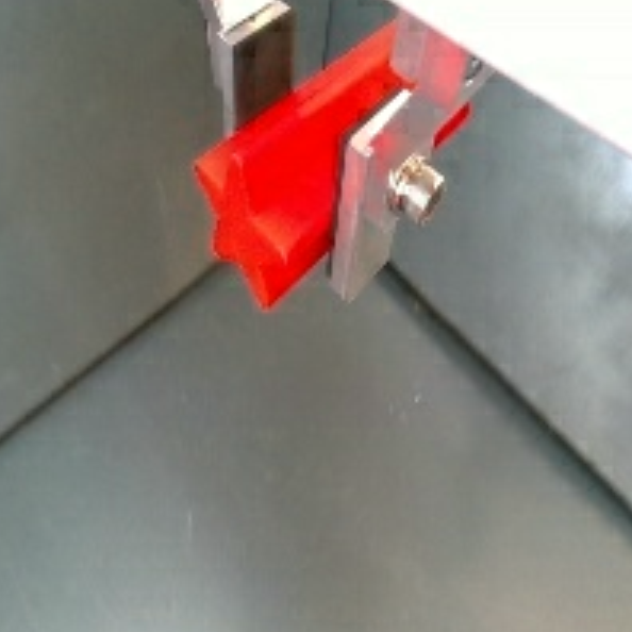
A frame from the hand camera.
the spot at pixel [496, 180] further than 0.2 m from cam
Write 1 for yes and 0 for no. 1
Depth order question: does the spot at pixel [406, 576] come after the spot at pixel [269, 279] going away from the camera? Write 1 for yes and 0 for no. 1
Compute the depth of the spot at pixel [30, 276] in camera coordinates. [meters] 0.249 m.
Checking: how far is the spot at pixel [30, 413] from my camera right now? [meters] 0.256 m.
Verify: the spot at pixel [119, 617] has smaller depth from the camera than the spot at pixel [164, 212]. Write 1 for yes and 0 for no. 1
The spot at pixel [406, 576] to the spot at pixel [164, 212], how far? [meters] 0.200 m.
